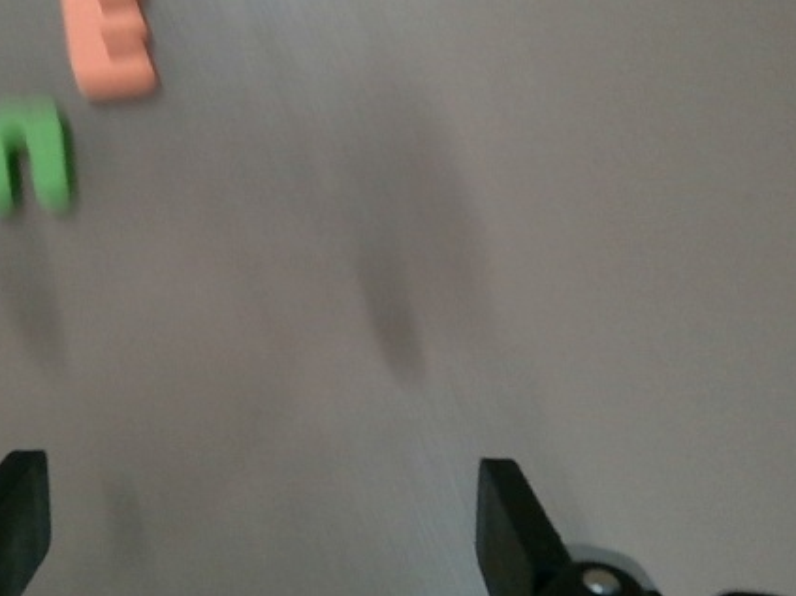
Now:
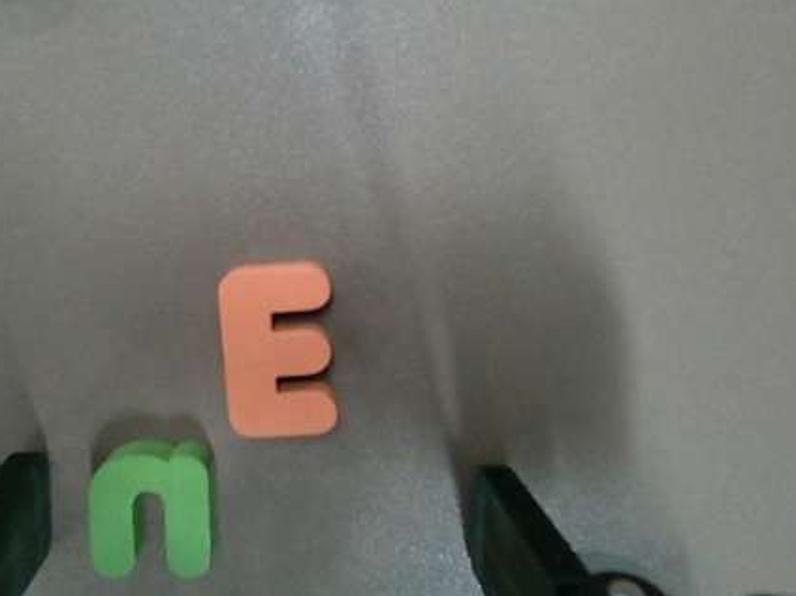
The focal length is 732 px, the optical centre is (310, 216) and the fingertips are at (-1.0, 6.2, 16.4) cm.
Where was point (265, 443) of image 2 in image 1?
[107, 107]
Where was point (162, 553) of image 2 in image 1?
[33, 195]
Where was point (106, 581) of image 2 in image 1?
out of view
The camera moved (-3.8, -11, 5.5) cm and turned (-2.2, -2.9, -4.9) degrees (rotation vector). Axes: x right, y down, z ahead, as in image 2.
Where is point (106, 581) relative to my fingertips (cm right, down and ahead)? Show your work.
In image 1: out of view, so can't triangulate
Depth by eye ≈ 14.7 cm
Right of the camera = (x - centre x) * depth / focal length = (106 - 310) * 14.7 / 732 = -4.1 cm
Down from the camera = (y - centre y) * depth / focal length = (581 - 216) * 14.7 / 732 = 7.3 cm
Offset = (right, down, depth) - fingertips = (-4.1, 7.3, 14.7) - (-1.0, 6.2, 16.4) = (-3.1, 1.1, -1.7) cm
Between the fingers? maybe
